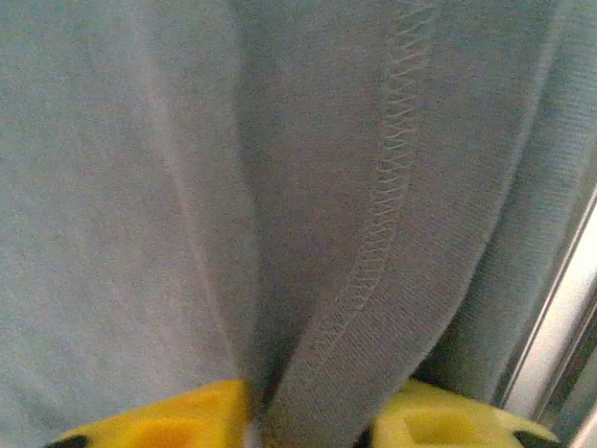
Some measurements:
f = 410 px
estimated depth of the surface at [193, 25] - 7.9 centimeters.
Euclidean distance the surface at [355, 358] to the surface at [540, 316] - 4.5 centimeters.
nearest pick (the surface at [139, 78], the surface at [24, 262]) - The surface at [139, 78].
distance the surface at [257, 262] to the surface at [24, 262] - 7.1 centimeters.
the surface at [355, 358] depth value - 7.2 centimeters.
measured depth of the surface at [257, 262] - 9.9 centimeters.
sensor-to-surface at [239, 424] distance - 7.9 centimeters.
